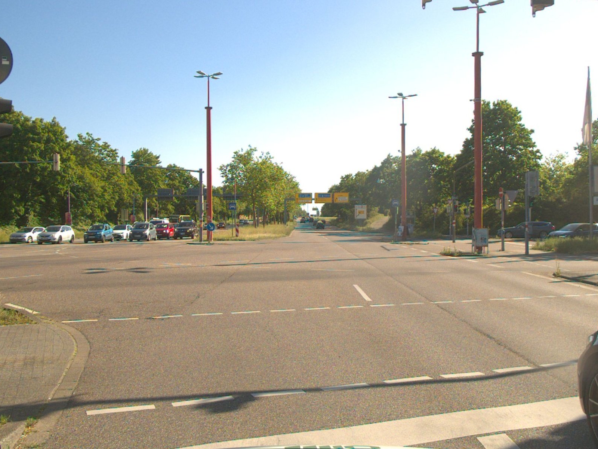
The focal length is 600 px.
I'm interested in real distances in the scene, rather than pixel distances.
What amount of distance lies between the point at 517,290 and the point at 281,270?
303 inches

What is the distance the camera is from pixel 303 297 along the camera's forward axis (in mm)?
12764

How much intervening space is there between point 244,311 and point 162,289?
3841 mm

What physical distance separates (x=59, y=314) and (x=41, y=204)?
72173mm

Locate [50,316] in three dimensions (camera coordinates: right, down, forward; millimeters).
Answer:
(-4211, 1482, 10258)

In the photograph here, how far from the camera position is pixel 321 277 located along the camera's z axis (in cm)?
1728

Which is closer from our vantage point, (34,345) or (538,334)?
(34,345)

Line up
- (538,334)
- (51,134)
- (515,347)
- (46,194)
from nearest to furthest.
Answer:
(515,347) → (538,334) → (51,134) → (46,194)

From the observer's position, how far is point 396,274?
730 inches

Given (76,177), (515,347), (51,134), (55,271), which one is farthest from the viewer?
(76,177)

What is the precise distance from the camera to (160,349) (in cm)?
755

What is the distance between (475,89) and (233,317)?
2572 centimetres

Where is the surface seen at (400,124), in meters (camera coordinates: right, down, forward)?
(9.31, -8.73, 55.02)

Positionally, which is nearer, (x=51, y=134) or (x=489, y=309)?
(x=489, y=309)

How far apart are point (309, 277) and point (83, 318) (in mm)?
8218

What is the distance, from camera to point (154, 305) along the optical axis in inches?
453

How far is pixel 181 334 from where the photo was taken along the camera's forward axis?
28.2 feet

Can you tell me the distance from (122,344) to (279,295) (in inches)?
214

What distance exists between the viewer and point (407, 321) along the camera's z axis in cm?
979

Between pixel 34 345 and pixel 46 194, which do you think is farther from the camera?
pixel 46 194

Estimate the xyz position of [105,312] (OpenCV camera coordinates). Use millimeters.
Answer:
(-3423, 1483, 10676)

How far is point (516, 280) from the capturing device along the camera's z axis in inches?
657

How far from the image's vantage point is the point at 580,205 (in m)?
67.5
